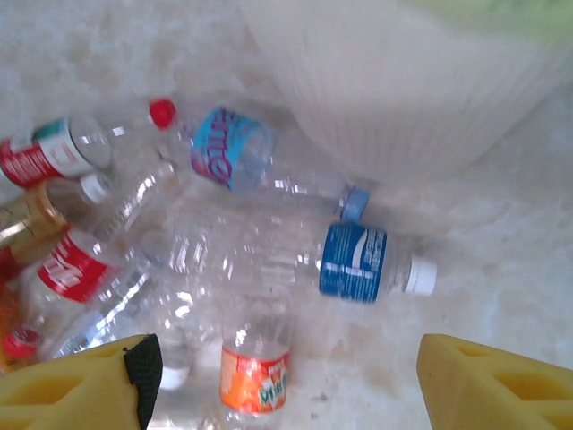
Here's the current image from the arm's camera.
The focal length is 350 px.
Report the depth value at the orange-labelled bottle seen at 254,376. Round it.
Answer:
That's 11 inches.
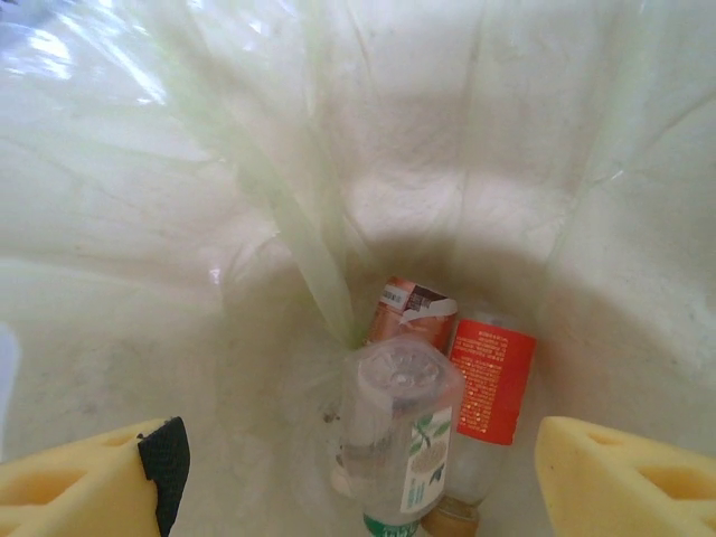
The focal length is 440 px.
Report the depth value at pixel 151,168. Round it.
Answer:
That's 7 inches.
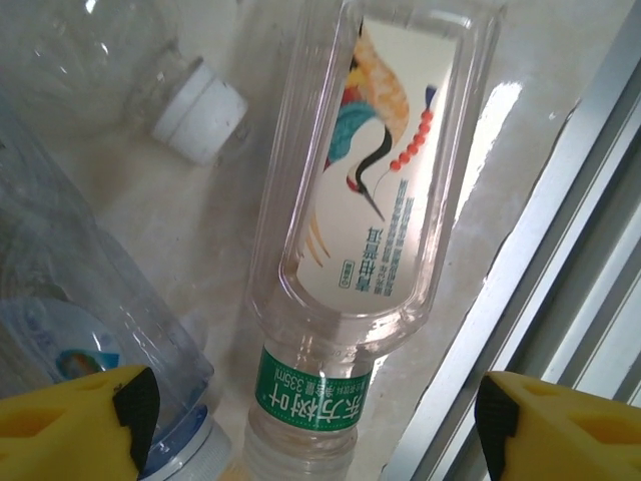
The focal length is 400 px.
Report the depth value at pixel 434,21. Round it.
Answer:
That's 4 inches.
